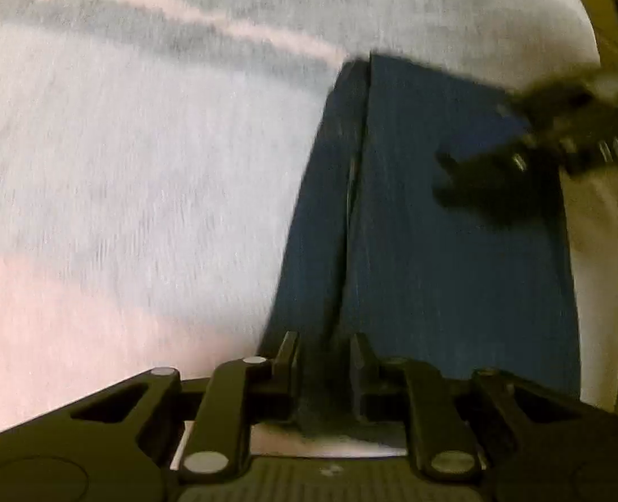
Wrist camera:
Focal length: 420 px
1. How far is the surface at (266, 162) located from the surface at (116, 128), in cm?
12.5 cm
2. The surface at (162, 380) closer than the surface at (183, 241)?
yes
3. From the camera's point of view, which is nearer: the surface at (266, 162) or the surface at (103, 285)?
the surface at (103, 285)
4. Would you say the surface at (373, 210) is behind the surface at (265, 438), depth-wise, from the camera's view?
yes
